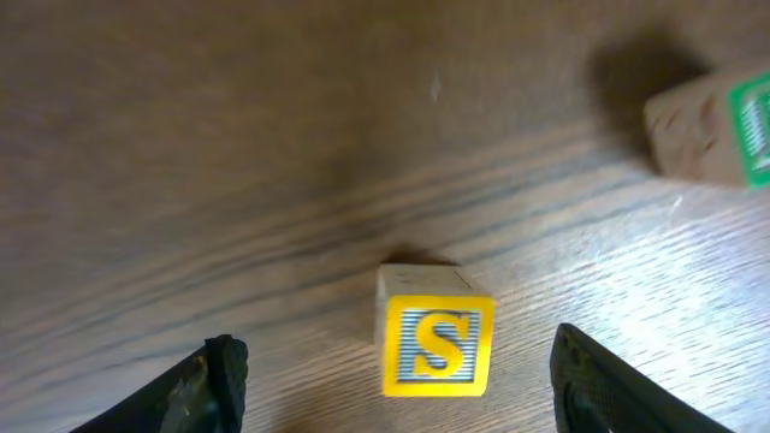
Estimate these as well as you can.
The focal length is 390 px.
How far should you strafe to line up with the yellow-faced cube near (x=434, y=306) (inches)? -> 0.6 in to the right, roughly.
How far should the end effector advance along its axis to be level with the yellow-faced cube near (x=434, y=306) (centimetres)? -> 1.6 cm.
